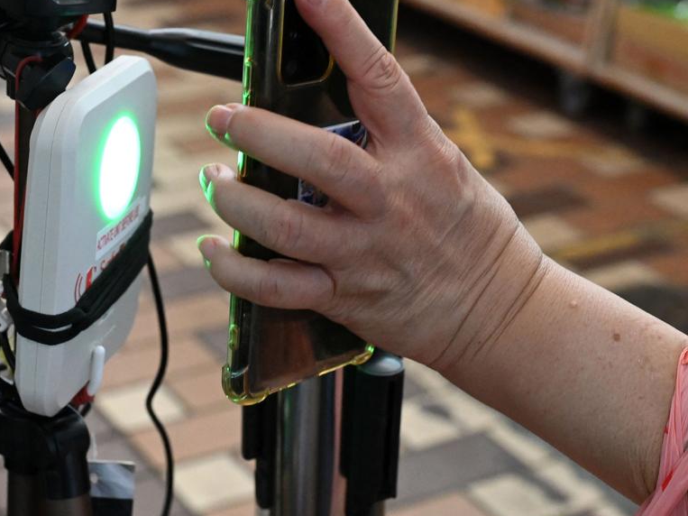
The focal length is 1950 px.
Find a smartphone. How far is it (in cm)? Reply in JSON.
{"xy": [307, 100], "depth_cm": 71.7}
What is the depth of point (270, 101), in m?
0.707
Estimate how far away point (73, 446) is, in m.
0.774
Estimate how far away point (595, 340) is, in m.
0.787
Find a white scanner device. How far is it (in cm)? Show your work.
Position in the image: (83, 222)
Endpoints: (47, 413), (116, 59)
Size in the image = √((116 − 47)² + (413 − 59)²) = 361 px
True size ≈ 13.7 cm
Depth = focal length × true size / size in the image = 1950 × 13.7 / 361 = 74.0 cm
